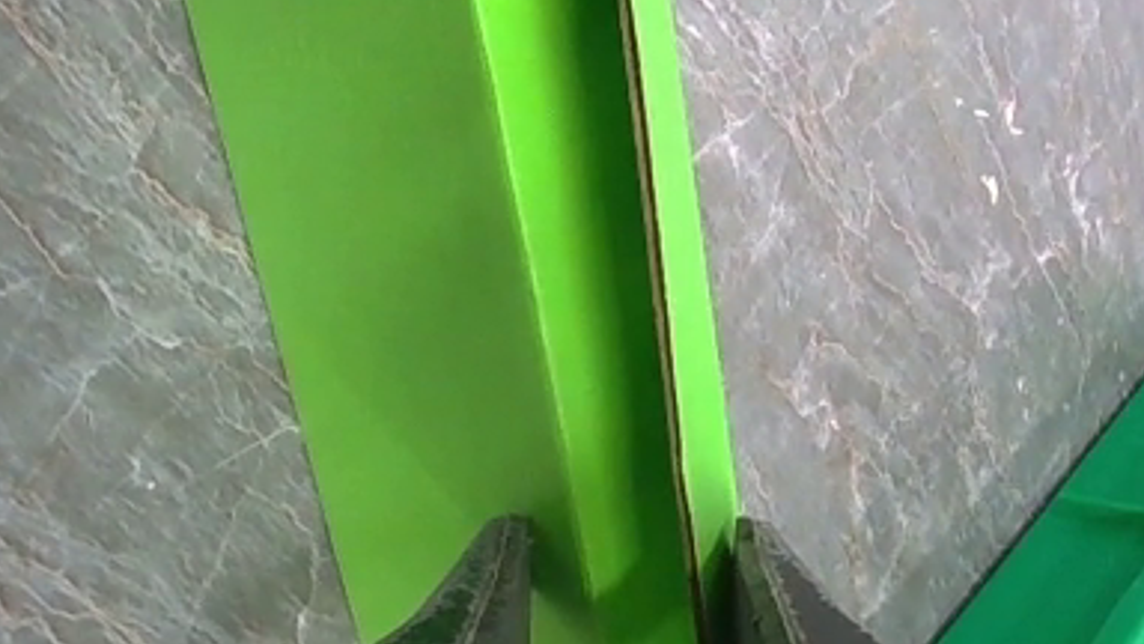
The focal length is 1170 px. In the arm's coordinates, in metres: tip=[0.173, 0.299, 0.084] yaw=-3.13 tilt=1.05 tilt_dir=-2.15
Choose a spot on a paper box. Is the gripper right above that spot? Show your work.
Paper box: at (436, 46)
Going straight down, the gripper lands at: (629, 549)
Error right in the image ≈ -0.025 m
Error up in the image ≈ 0.060 m
Image right, in the arm's axes = (cos(yaw), sin(yaw)) = (cos(-3.13), sin(-3.13)) = (-1.000, -0.012)
Image up, in the arm's axes = (-sin(yaw), cos(yaw)) = (0.012, -1.000)
Move = error right × image right + error up × image up = -0.025 × (-1.000, -0.012) + 0.060 × (0.012, -1.000) = (0.026, -0.060) m
Target = tip + move = (0.173, 0.299) + (0.026, -0.060) = (0.199, 0.239) m
Distance to move = √(0.026² + (-0.060)²) = 0.065 m
Lined up (within 0.02 m)? 0.065 ≥ 0.02, so no
